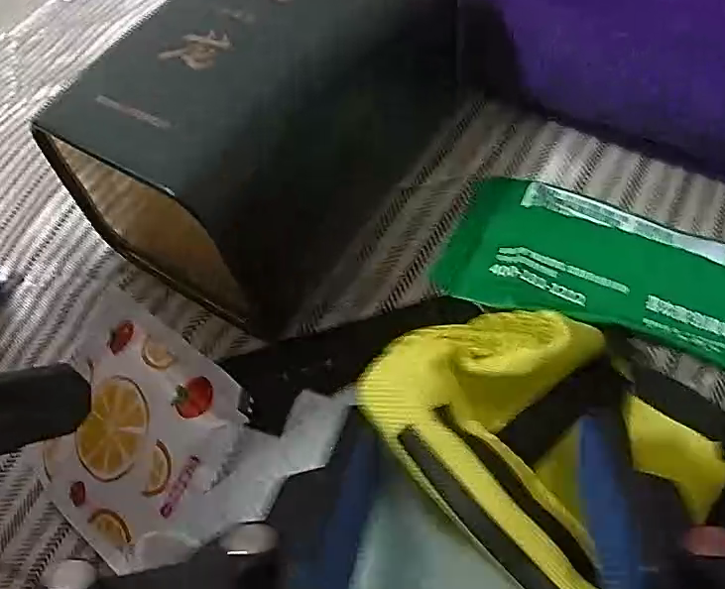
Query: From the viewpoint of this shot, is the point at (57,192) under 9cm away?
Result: no
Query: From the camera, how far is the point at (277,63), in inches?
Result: approximately 5.5in
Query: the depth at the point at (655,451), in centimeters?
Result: approximately 11.8cm
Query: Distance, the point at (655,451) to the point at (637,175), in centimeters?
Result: approximately 10.4cm
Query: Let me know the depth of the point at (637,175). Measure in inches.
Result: approximately 7.3in
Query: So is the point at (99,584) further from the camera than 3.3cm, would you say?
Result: yes
